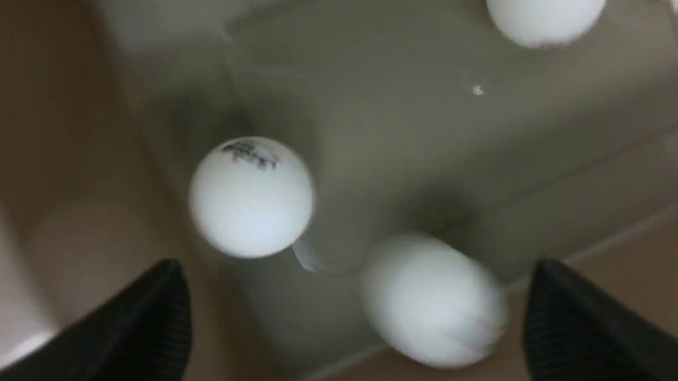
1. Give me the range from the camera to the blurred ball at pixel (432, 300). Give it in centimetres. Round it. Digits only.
20
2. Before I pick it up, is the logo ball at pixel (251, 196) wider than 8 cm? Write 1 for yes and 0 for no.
0
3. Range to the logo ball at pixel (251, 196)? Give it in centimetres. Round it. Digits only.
17
